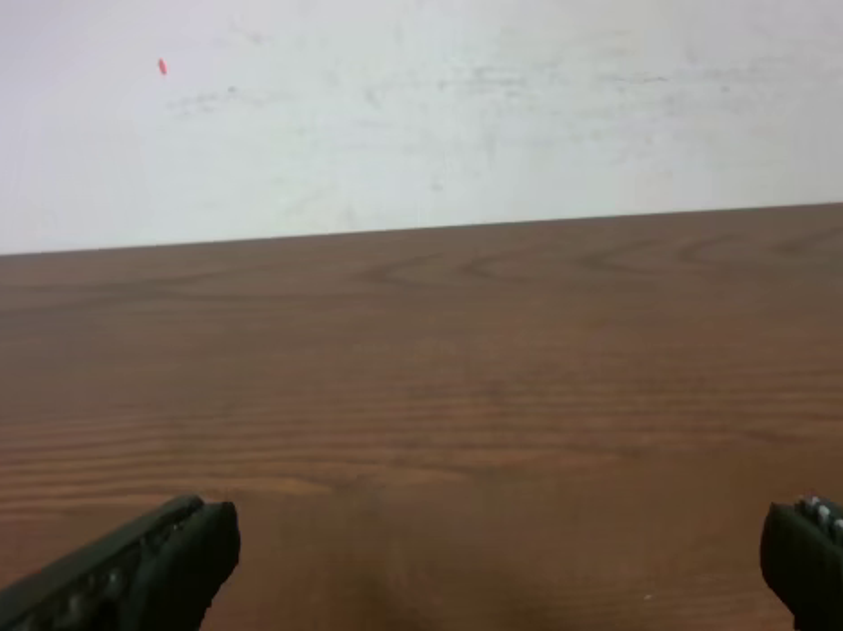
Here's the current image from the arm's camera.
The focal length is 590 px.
how far forward along the gripper's axis is the wooden side board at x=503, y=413 relative to the finger tips 23.3 cm.
